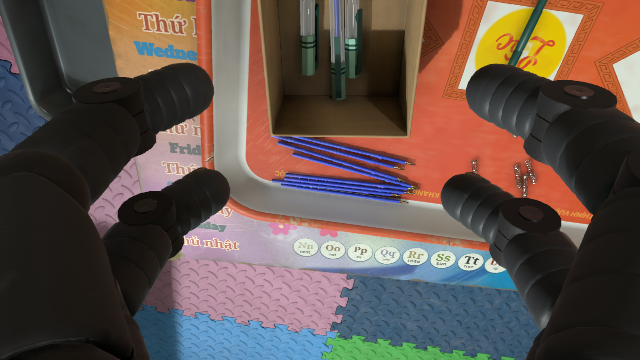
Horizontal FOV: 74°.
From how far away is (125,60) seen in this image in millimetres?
316

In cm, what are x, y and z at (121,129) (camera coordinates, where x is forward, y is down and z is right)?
(9.7, -1.2, -4.5)

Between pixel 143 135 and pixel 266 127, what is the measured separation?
23.3cm

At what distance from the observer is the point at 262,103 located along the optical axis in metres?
0.328

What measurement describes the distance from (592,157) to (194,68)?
99 mm

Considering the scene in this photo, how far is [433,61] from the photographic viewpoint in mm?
302

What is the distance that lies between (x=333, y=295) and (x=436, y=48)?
2.046ft

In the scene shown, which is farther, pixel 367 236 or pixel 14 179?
pixel 367 236

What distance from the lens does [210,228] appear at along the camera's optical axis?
0.413 metres

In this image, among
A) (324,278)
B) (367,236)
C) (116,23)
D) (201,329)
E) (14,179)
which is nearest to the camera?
(14,179)

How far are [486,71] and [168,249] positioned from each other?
102mm

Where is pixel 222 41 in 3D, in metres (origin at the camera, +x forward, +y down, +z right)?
(0.288, -0.094, -0.066)

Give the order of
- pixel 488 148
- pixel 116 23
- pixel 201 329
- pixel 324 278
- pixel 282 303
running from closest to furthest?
pixel 116 23, pixel 488 148, pixel 324 278, pixel 282 303, pixel 201 329

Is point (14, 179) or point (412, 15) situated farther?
point (412, 15)

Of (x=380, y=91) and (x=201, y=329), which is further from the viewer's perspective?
(x=201, y=329)

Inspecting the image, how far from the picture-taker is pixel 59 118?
92 mm

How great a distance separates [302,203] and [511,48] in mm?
201

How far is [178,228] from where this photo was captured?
130mm

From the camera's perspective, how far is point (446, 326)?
868 millimetres

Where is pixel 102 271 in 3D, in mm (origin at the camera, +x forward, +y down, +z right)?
(62, 13, -32)

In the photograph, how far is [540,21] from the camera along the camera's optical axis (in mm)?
282

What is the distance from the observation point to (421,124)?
332 mm

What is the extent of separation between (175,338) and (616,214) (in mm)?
1013
